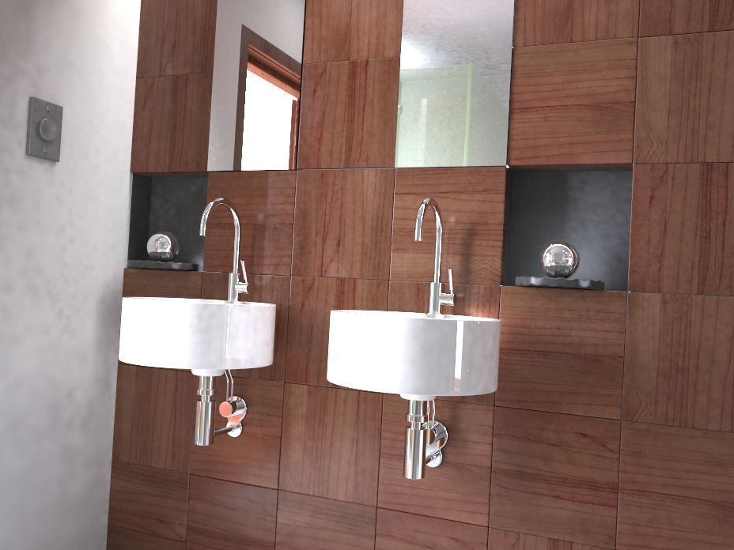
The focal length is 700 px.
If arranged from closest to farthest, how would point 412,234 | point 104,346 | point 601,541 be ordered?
1. point 601,541
2. point 412,234
3. point 104,346

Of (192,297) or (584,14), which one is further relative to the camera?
(192,297)

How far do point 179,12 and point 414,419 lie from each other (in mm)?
1524

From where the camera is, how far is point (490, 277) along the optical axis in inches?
73.2

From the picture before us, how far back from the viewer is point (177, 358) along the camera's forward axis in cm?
176

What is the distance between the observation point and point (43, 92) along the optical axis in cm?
201

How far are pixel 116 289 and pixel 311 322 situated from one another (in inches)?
28.0

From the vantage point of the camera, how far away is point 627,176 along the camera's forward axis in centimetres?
185

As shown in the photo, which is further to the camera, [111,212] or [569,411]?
[111,212]

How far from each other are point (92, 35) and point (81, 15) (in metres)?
0.06

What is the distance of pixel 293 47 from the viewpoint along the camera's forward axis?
6.96 ft

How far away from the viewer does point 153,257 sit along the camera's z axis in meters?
2.24

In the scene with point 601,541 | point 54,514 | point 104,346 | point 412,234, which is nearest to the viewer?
point 601,541

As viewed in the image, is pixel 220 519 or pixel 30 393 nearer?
pixel 30 393

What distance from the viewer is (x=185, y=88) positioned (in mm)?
2276

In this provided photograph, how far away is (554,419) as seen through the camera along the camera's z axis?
1.78 m

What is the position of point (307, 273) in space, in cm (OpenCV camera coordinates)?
(-18, -1, 207)

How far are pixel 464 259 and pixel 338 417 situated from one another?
583 millimetres

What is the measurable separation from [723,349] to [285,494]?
4.11 feet

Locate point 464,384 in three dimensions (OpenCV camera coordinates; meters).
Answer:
(0.21, 0.24, 1.54)

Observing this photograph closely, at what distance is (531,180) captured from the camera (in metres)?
1.95

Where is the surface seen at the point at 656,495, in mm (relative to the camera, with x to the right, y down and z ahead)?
(697, 533, 1681)

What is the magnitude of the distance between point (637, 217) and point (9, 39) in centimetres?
172
